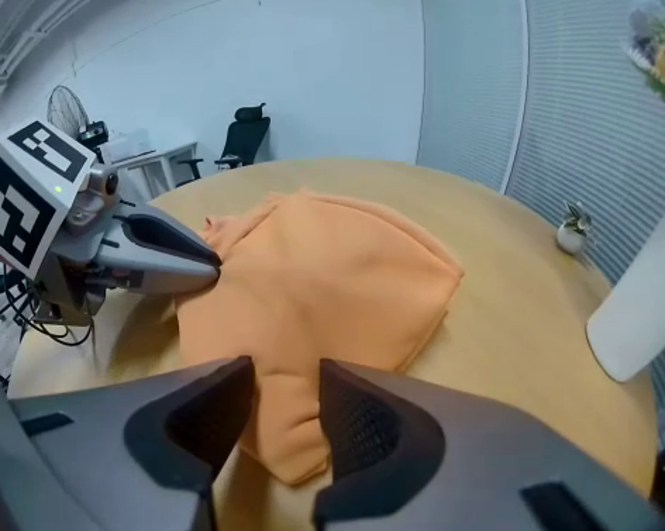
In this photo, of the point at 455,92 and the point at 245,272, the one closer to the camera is the point at 245,272.
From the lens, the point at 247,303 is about 5.3 in away.
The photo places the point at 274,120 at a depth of 66.8 in.
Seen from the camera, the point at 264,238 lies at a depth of 6.5 in.
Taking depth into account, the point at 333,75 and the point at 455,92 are 40.0 in apart.
